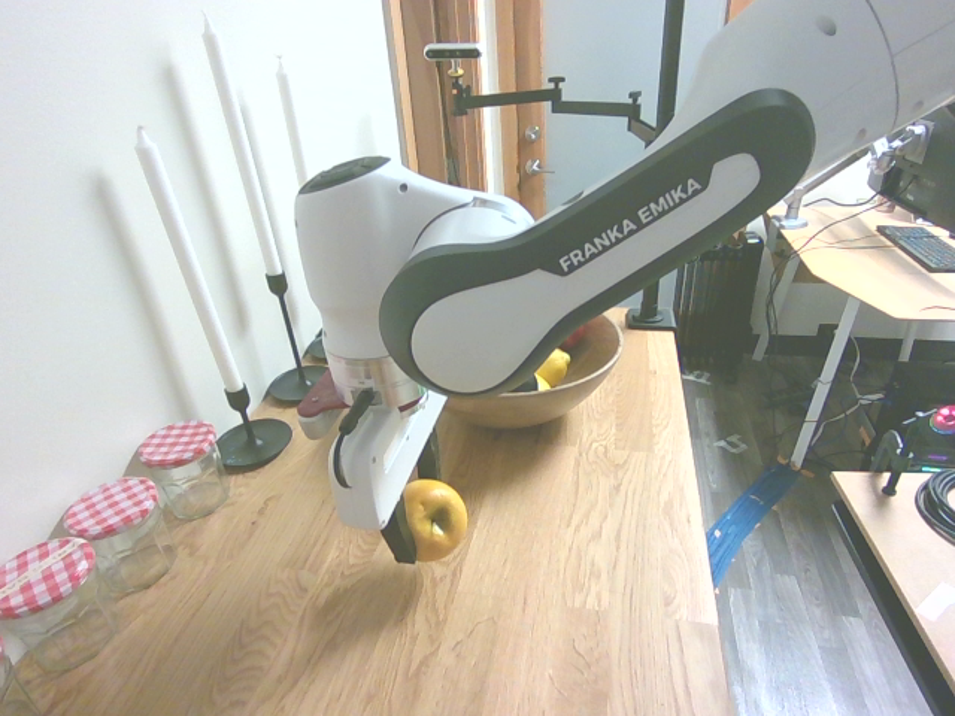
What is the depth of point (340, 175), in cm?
39.1
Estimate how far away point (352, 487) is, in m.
0.43
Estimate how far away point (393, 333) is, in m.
0.34
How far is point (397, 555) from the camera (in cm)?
55.1
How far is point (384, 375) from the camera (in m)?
0.44
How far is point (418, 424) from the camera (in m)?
0.52
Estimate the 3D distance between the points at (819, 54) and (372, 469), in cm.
37.0
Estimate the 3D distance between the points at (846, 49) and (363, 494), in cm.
39.9
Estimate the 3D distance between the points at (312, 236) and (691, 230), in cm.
24.1
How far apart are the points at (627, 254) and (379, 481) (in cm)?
24.8
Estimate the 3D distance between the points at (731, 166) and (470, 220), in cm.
15.6
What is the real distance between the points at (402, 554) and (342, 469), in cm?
16.8
